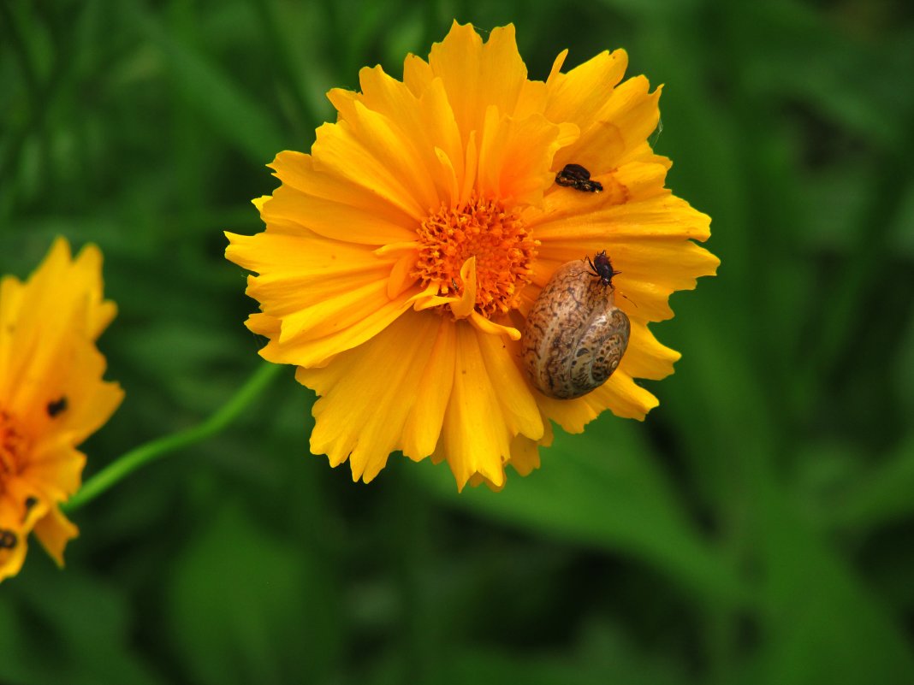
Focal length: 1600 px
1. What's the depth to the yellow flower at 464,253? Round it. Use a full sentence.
From the lens, the yellow flower at 464,253 is about 7 inches away.
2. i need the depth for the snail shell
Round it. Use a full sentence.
The distance between the lens and the snail shell is 6 inches.
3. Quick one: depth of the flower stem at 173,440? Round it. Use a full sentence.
In camera coordinates, the flower stem at 173,440 has a depth of 7 inches.
